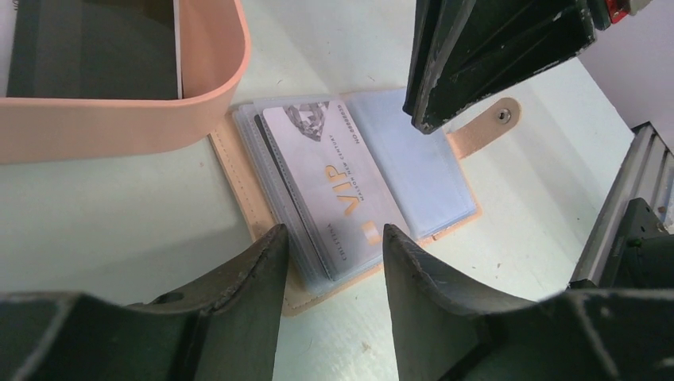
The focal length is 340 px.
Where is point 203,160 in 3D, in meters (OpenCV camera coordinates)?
(-0.062, -0.014, 0.157)

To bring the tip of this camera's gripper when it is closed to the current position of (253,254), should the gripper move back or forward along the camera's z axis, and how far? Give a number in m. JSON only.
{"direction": "back", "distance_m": 0.043}

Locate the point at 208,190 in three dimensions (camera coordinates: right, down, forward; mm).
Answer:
(-58, 0, 153)

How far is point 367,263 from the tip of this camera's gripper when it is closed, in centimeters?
2.8

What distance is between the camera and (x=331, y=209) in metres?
0.163

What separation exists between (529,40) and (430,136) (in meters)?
0.089

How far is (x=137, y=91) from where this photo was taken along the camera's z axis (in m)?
0.139

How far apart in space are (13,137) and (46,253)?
0.133ft

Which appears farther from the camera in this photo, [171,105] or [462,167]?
[462,167]

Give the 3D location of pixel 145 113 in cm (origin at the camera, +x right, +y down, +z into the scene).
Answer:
(-6.4, -2.6, 11.2)

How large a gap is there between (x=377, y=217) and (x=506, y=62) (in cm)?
9.4

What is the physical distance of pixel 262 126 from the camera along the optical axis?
162 millimetres

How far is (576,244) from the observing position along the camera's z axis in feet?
0.939

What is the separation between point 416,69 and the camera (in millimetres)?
165

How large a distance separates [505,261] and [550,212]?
3.39 inches

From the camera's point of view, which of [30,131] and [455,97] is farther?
[455,97]

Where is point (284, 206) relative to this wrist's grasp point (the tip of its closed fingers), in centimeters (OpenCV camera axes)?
(-2.3, -1.1, 0.6)

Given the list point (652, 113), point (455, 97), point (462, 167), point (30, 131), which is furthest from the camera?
point (652, 113)

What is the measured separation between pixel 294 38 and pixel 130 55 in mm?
101

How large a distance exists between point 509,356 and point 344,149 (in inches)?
5.69

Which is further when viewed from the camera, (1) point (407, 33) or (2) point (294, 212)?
(1) point (407, 33)

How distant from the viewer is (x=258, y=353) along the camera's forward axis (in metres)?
0.090

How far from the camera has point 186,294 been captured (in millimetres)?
75

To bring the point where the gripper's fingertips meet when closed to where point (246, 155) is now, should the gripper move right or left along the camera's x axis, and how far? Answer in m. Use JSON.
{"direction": "left", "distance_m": 0.043}

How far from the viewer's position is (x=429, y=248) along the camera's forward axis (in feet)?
0.668

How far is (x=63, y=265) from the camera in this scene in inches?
4.67

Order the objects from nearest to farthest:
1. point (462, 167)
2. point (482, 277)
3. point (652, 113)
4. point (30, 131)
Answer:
point (30, 131) < point (482, 277) < point (462, 167) < point (652, 113)
